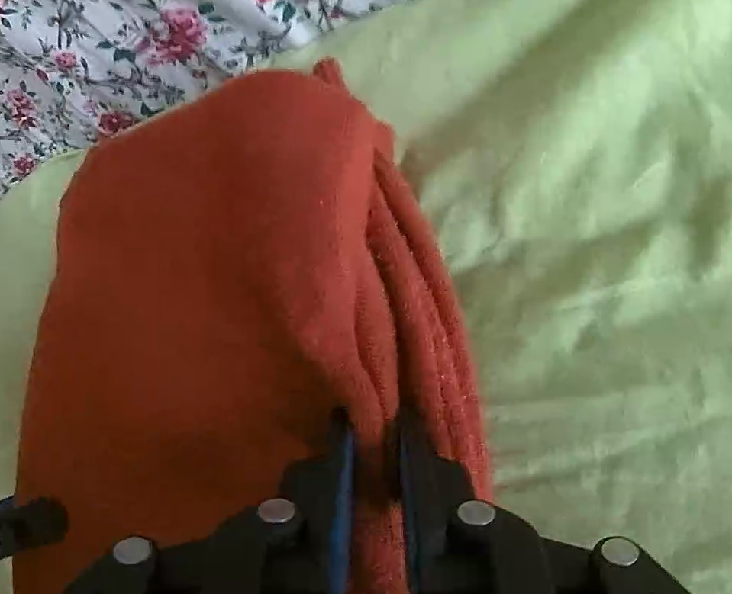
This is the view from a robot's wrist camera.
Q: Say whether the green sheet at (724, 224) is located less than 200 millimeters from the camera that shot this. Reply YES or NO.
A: YES
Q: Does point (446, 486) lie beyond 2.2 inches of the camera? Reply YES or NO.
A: YES
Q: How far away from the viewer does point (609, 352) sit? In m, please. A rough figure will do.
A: 0.11 meters
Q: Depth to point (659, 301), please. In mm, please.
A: 113 millimeters
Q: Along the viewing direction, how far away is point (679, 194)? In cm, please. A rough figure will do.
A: 12 centimeters
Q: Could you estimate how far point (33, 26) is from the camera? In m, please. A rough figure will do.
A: 0.20 meters
